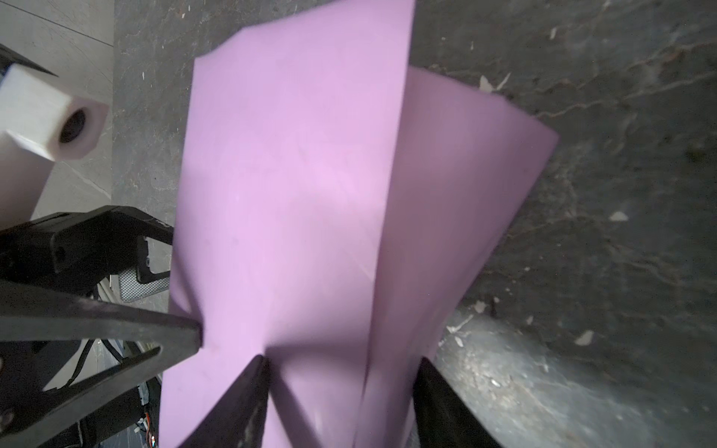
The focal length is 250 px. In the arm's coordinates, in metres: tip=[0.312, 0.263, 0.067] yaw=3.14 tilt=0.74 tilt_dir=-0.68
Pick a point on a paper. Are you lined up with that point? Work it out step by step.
Paper: at (325, 266)
Spot straight below the gripper: (340, 367)
Error right in the image ≈ 0.013 m, ignoring height (the point only appears left of the landing spot because of the viewpoint)
Error up in the image ≈ 0.041 m
Image right, in the arm's axes = (cos(yaw), sin(yaw)) = (cos(3.14), sin(3.14)) = (-1.000, 0.002)
Image up, in the arm's axes = (-sin(yaw), cos(yaw)) = (-0.002, -1.000)
Move = error right · image right + error up · image up = 0.013 · (-1.000, 0.002) + 0.041 · (-0.002, -1.000) = (-0.013, -0.041) m
Goal = tip + move = (0.312, 0.263) + (-0.013, -0.041) = (0.299, 0.222) m
Length of the move = √((-0.013)² + (-0.041)²) = 0.043 m
Lined up (within 0.02 m)? 0.043 ≥ 0.02, so no
